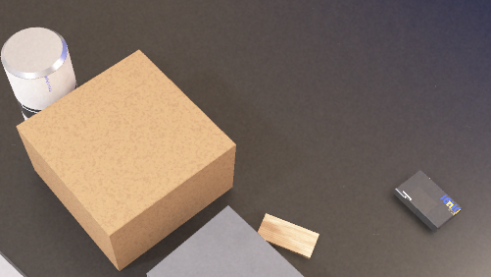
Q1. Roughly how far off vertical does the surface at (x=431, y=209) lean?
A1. 90 degrees

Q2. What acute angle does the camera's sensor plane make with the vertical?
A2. 56 degrees

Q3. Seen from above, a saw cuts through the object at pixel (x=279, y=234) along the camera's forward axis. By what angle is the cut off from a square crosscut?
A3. 22 degrees

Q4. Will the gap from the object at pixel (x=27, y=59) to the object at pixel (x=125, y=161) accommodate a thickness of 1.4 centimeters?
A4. No

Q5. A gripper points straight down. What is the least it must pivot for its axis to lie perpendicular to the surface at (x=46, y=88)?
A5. 90 degrees

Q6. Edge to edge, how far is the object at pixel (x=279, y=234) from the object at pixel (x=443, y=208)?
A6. 9.9 centimeters

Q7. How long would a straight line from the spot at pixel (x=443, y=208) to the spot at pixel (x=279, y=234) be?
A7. 17.6 centimeters

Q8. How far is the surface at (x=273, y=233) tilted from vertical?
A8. 90 degrees

